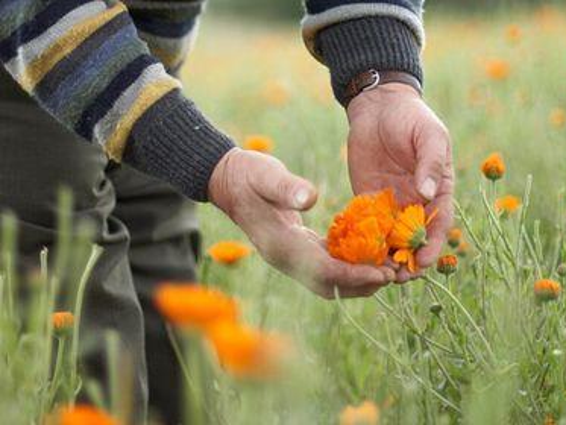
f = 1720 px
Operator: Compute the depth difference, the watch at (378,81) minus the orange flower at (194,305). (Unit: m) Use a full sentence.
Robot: The distance from the camera to the watch at (378,81) minus the distance to the orange flower at (194,305) comes out to 0.60 meters.
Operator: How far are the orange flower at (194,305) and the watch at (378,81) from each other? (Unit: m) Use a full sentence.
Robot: distance from the orange flower at (194,305) to the watch at (378,81) is roughly 0.64 meters
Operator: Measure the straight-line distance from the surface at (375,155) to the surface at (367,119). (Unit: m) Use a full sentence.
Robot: The estimated distance from the surface at (367,119) to the surface at (375,155) is 0.04 meters.
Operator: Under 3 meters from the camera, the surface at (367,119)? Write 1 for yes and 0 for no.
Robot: 1
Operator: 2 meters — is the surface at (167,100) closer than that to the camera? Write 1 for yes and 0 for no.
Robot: 1
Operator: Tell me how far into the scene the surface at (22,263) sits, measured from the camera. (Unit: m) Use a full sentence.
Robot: Relative to the camera, the surface at (22,263) sits at a depth of 1.73 meters.
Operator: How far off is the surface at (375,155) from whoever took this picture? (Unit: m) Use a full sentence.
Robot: In this image, the depth of the surface at (375,155) is roughly 1.63 meters.
